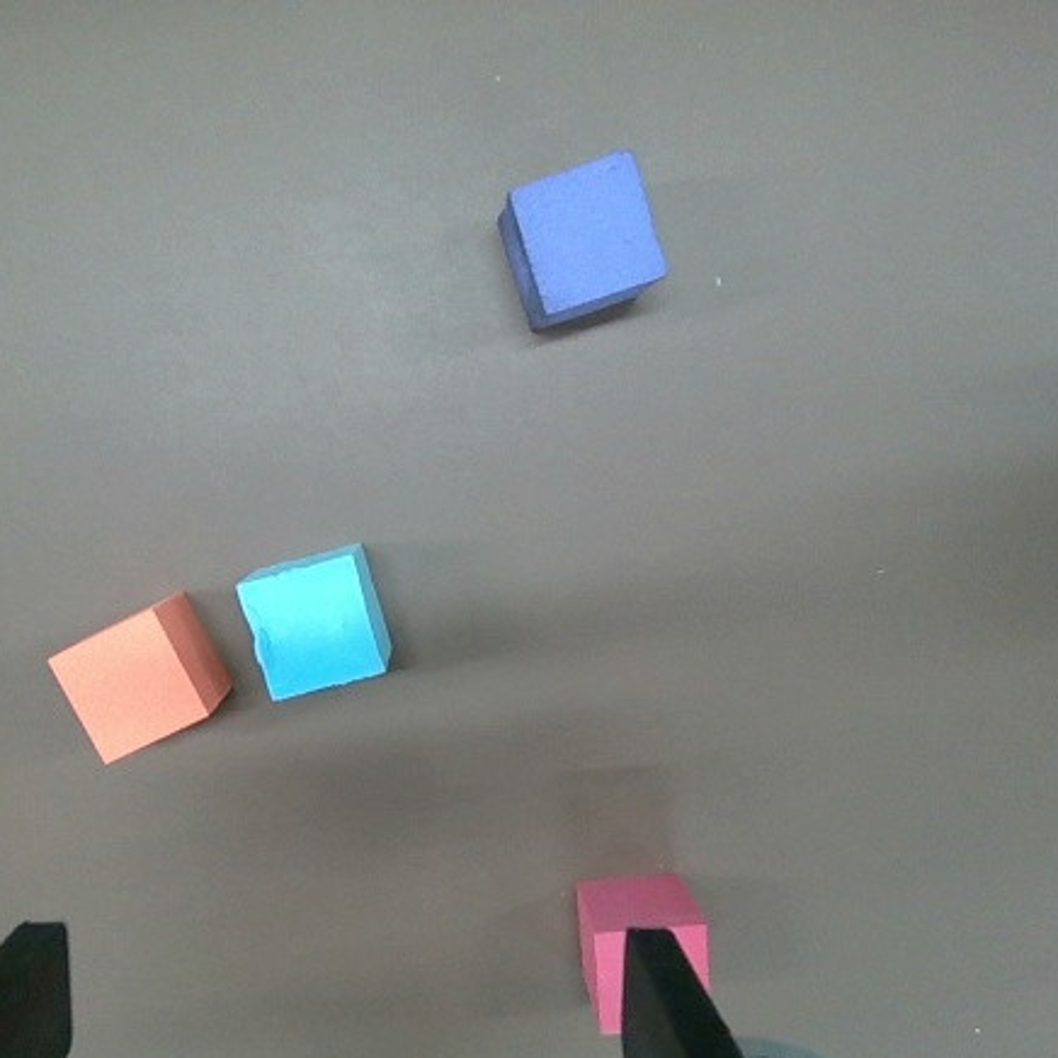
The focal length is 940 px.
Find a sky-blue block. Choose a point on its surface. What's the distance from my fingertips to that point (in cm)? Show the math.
Where the fingertips would meet: pixel (351, 948), depth ≈ 16.4 cm
Sky-blue block: pixel (314, 607), depth ≈ 45.1 cm
Ahead = object depth - fingertip depth = 45.1 - 16.4 = 28.7 cm
Right of the fingertips ≈ -3.6 cm
Down from the fingertips ≈ -5.5 cm
Straight-line distance = sqrt(ahead^2 + right^2 + down^2) = sqrt(28.7^2 + (-3.6)^2 + (-5.5)^2) = 29.4 cm
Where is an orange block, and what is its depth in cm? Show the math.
Location: (146, 678)
Edge pixels: (78, 712), (210, 646)
Apparent size = sqrt((210 - 78)^2 + (712 - 646)^2) = 148 px
Actual size ≈ 7.5 cm
Depth = focal length * actual size / apparent size = 940 * 7.5 / 148 = 47.6 cm
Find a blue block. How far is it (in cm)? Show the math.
Location: (578, 231)
Edge pixels: (561, 176), (604, 307)
Apparent size = sqrt((604 - 561)^2 + (307 - 176)^2) = 138 px
Actual size ≈ 6.1 cm
Depth = focal length * actual size / apparent size = 940 * 6.1 / 138 = 41.6 cm
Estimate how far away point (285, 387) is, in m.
0.49
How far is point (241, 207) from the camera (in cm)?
48.0
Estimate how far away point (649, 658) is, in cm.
51.7
